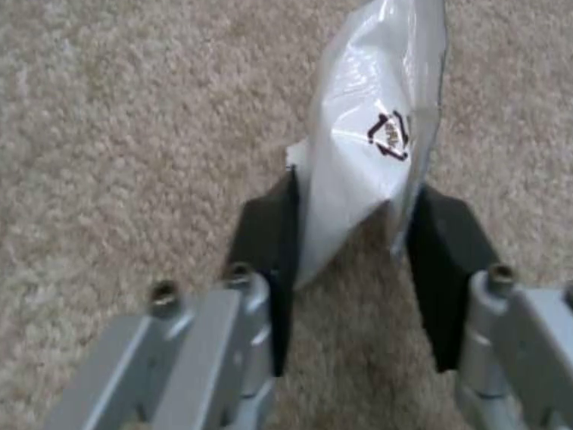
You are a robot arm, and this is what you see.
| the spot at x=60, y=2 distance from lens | 16.4 centimeters. |
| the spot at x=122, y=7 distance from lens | 16.5 centimeters. |
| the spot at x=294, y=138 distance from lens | 14.4 centimeters. |
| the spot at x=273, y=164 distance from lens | 14.0 centimeters. |
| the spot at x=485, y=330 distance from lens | 7.6 centimeters. |
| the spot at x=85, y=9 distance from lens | 16.3 centimeters. |
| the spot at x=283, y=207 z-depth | 10.2 centimeters. |
